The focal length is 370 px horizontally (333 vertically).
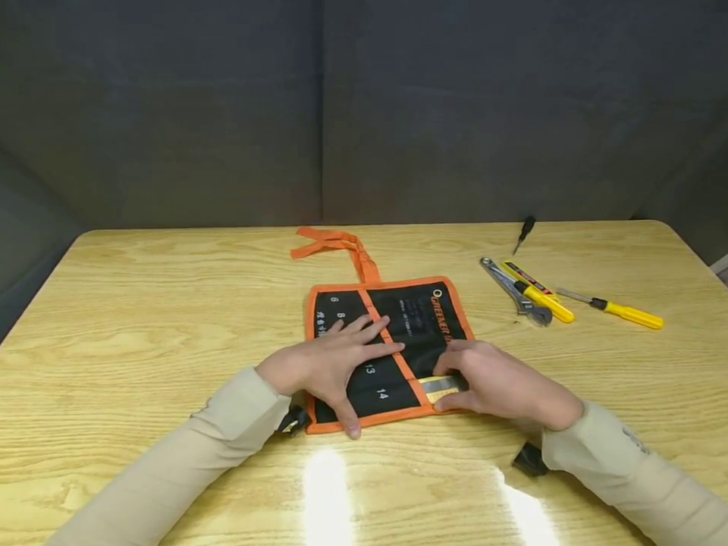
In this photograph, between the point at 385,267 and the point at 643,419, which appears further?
the point at 385,267

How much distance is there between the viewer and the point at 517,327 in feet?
1.571

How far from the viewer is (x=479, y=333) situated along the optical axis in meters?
0.473

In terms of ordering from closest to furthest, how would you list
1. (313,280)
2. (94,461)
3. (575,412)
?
1. (575,412)
2. (94,461)
3. (313,280)

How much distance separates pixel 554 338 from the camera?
1.534 feet

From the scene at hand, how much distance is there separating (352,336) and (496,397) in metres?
0.164

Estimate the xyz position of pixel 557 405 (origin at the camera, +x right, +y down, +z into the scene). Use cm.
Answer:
(16.6, 12.6, 31.0)

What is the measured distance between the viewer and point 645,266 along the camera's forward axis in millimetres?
562

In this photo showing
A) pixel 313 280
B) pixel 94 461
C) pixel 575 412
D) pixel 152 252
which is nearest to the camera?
pixel 575 412

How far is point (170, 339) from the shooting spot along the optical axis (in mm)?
484

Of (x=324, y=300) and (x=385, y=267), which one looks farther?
(x=385, y=267)

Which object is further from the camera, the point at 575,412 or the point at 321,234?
the point at 321,234

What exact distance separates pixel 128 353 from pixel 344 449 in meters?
0.295

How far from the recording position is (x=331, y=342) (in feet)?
1.245

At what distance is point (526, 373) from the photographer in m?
0.336

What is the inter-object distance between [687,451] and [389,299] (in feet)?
1.223

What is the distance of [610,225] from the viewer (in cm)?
62.2

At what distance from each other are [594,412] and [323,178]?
43.8 cm

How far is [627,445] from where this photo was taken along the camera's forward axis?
291 millimetres

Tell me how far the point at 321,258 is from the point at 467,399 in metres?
0.311

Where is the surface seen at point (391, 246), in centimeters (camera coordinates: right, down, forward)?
(4.4, -4.7, 58.9)

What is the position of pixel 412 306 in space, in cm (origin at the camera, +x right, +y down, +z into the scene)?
(6.6, 5.1, 50.5)

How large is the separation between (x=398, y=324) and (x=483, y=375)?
6.33 inches
